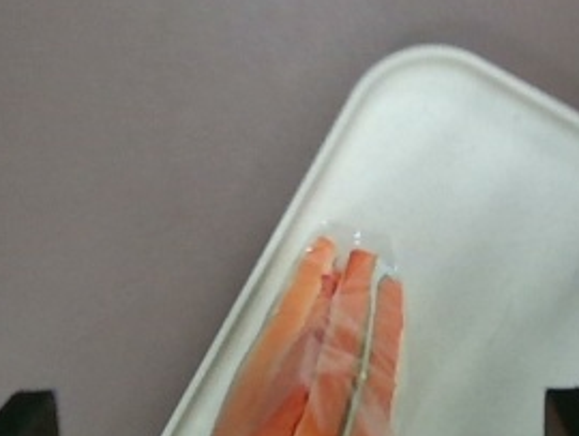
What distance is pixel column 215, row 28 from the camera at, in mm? 312 millimetres
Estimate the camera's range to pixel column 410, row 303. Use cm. 32.1 centimetres
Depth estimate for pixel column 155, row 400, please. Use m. 0.340 metres
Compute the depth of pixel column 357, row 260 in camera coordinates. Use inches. 12.3 inches
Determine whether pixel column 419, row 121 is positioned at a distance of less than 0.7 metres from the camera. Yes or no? yes
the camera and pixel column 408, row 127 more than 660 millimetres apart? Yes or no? no
